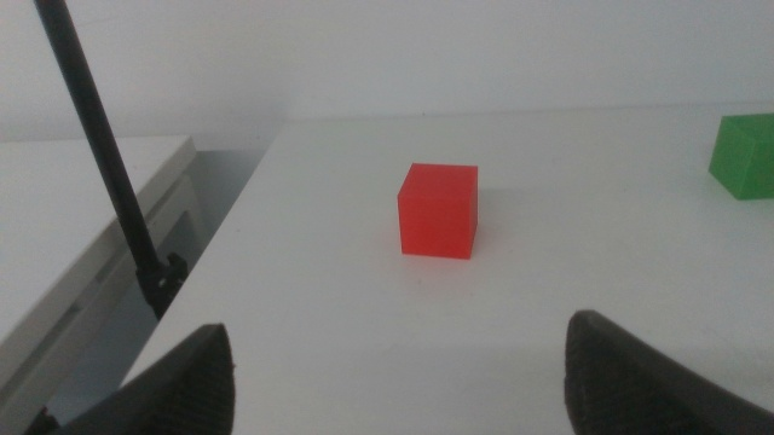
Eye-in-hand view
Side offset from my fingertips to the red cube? Right: 31 millimetres
